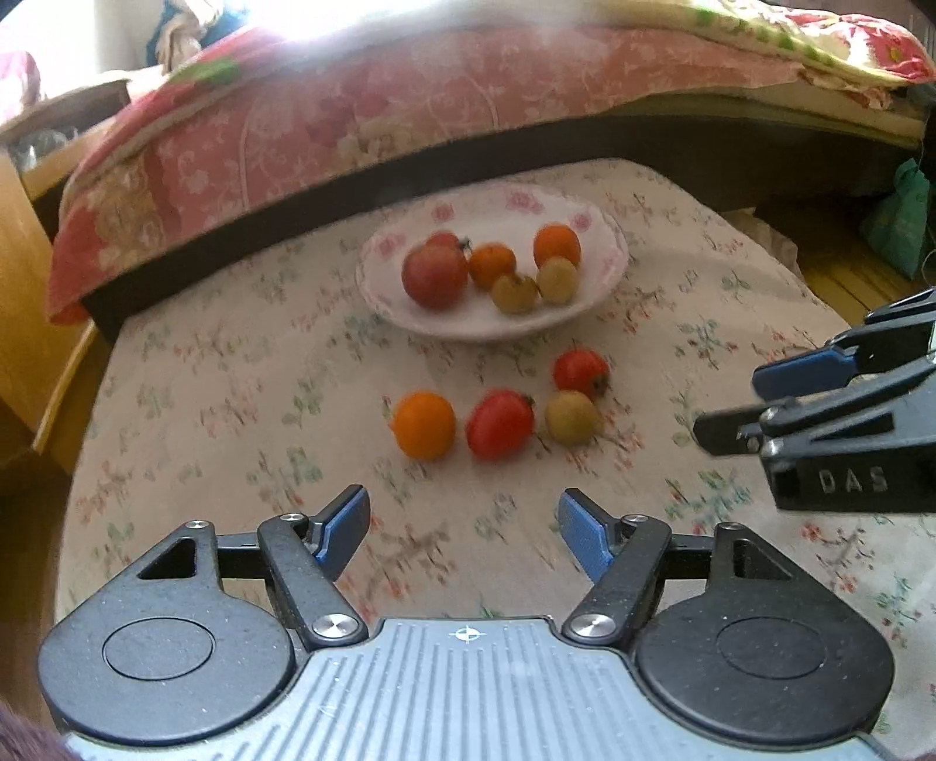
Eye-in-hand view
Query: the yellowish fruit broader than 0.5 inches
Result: Yes
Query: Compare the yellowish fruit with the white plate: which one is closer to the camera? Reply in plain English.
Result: Of the yellowish fruit and the white plate, the shallower in depth is the yellowish fruit.
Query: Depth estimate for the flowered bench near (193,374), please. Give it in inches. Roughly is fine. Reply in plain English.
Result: Along the camera's viewing axis, the flowered bench is 11 inches out.
